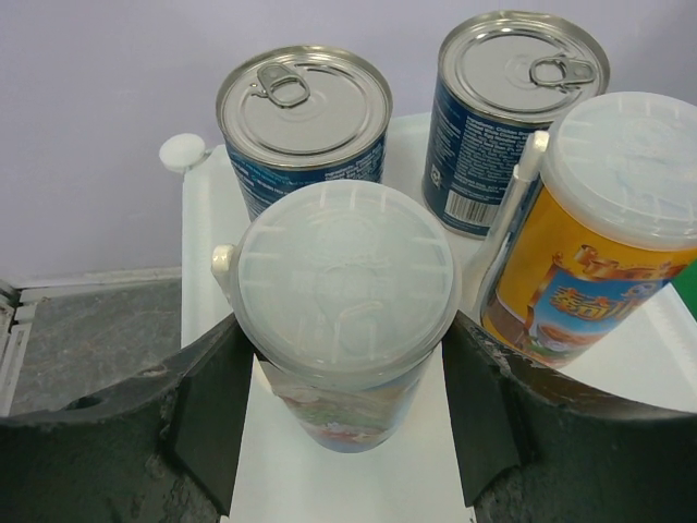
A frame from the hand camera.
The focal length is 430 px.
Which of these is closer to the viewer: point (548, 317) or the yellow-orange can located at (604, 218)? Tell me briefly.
Pretty sure it's the yellow-orange can located at (604, 218).
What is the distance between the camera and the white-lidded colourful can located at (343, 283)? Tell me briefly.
Roughly 11.7 cm from the viewpoint.
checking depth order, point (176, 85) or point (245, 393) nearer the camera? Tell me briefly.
Point (245, 393) is nearer.
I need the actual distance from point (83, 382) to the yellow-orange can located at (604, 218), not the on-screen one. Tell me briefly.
63.1 cm
